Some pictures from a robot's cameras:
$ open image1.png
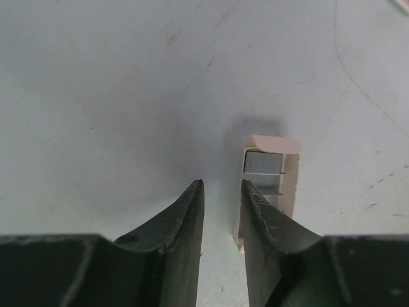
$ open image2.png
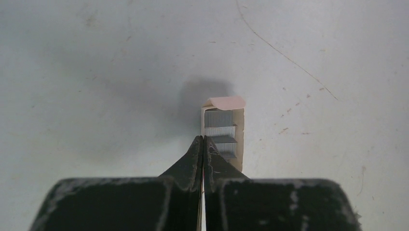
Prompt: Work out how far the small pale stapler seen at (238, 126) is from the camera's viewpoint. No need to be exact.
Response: roughly 16 centimeters

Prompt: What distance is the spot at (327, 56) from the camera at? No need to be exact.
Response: roughly 20 centimeters

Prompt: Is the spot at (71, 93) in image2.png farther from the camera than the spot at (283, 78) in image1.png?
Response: no

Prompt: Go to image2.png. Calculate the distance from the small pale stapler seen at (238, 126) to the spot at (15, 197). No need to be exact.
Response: roughly 15 centimeters

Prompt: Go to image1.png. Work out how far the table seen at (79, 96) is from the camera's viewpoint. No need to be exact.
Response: roughly 13 centimeters

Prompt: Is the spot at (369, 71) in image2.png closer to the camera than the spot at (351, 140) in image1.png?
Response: no

